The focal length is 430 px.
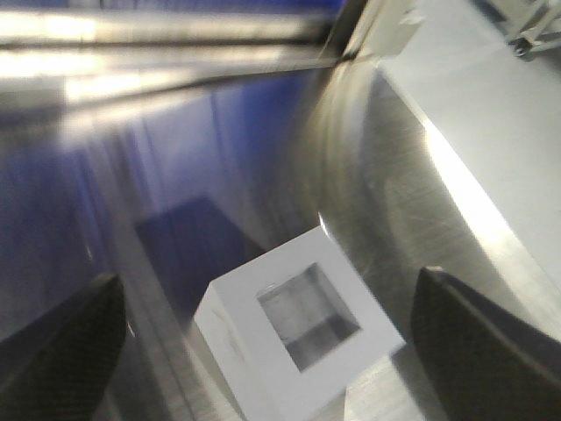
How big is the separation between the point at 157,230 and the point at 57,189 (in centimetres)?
8.4

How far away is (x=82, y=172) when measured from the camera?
356 mm

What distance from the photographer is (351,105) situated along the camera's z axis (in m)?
0.490

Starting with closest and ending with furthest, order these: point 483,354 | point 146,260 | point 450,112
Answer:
point 483,354, point 146,260, point 450,112

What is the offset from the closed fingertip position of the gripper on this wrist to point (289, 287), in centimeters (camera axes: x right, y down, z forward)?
(1.1, 3.1, 15.7)

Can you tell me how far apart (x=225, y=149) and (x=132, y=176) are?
90 mm

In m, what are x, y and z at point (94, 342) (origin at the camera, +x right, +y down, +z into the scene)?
(-0.040, 0.034, 0.098)

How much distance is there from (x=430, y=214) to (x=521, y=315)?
0.121m

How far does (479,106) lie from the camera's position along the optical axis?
70.59 inches

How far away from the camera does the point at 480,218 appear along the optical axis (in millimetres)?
450

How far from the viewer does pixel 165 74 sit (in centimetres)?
43.0

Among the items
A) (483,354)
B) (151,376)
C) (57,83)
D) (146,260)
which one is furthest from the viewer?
(57,83)

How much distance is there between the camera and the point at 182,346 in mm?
307

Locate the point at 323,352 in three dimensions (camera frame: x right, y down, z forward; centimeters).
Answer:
(2.9, 9.2, 24.9)

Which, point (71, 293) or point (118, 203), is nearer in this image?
point (71, 293)

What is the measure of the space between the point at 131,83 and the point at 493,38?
2.178 m

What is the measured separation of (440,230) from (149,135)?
11.55 inches

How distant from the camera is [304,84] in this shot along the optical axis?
1.605ft

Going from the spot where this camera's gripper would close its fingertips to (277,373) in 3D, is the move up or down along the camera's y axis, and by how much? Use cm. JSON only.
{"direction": "down", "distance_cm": 6.9}

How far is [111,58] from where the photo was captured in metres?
0.409

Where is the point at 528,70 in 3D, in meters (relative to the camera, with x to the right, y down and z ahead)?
(1.191, -0.567, 2.025)

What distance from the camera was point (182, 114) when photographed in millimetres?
418

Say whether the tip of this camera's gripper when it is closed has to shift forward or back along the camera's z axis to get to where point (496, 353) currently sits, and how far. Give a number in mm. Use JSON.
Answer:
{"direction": "back", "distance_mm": 37}

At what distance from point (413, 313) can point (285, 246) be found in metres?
0.160

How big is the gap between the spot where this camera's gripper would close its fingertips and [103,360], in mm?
45

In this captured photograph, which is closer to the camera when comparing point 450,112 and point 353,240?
point 353,240

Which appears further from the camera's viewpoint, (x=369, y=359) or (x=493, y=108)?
(x=493, y=108)
